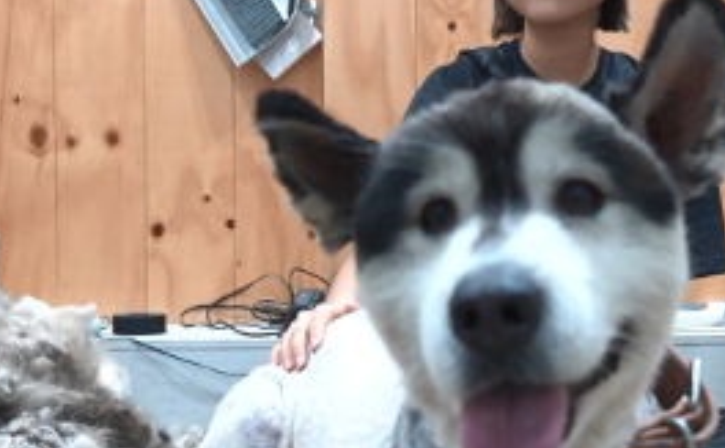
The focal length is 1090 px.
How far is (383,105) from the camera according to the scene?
9.43ft

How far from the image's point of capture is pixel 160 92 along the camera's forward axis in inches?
115

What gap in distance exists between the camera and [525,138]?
2.83ft

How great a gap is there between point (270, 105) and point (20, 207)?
207 cm

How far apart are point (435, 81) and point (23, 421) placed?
1.01 meters

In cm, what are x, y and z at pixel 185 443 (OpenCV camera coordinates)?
(-38, 47, 227)

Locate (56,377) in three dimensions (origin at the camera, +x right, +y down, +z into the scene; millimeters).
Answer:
(-614, 308, 2144)

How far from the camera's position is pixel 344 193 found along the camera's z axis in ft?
3.37

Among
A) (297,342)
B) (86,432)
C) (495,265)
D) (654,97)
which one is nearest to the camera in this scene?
(495,265)

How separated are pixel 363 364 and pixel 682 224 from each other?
0.53 m

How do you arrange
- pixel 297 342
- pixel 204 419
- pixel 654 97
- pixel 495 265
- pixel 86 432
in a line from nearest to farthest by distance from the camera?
pixel 495 265
pixel 654 97
pixel 297 342
pixel 86 432
pixel 204 419

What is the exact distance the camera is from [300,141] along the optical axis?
1007 mm

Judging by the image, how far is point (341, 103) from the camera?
285 centimetres

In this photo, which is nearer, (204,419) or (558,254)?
(558,254)

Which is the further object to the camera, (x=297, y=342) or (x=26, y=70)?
(x=26, y=70)

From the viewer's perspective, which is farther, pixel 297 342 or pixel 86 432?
pixel 86 432

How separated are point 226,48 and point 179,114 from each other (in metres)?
0.21

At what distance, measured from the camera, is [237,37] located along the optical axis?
9.37 feet

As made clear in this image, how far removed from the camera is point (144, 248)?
9.56 feet

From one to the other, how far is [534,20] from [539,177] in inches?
45.4

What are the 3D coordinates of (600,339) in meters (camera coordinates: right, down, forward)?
(0.18, 0.09, 0.82)

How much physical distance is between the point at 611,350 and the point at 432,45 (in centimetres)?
211

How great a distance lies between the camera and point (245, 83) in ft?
9.54
